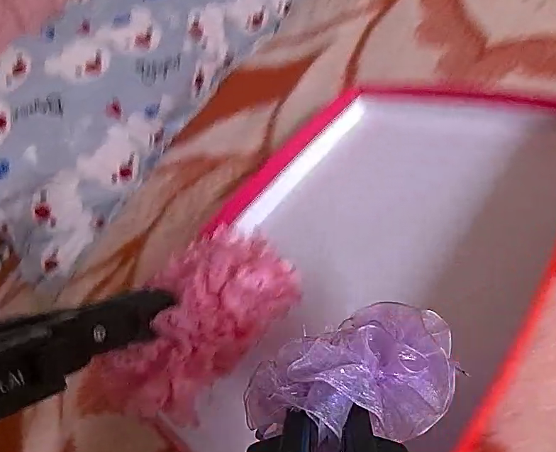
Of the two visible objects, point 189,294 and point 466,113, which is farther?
point 466,113

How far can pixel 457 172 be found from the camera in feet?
0.858

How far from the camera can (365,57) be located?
42.3 centimetres

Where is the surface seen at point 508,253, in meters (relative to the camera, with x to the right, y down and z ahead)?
(0.116, 0.011, 0.200)

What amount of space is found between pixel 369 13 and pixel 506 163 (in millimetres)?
307

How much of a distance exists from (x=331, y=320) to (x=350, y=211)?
0.276 ft

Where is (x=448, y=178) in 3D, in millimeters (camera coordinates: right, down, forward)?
(106, -32, 262)

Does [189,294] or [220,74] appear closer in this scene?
[189,294]

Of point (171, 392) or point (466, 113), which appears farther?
point (466, 113)

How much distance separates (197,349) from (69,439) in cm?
14.5

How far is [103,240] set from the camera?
444 millimetres

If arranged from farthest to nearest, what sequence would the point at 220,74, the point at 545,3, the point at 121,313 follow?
the point at 220,74 > the point at 545,3 > the point at 121,313

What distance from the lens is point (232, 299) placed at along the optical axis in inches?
6.96

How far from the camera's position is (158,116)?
48.9 centimetres

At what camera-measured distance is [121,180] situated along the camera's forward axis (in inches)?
18.55

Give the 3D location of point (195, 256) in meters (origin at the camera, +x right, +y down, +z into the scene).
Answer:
(-0.037, 0.013, 0.192)

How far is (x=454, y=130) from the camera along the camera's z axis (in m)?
0.291

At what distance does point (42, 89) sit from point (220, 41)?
0.758 ft

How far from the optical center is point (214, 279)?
0.181 metres

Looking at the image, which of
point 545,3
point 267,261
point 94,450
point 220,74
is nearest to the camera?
point 267,261

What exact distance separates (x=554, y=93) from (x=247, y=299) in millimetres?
272

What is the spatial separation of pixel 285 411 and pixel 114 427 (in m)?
0.171

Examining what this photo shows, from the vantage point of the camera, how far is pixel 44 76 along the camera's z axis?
419 millimetres
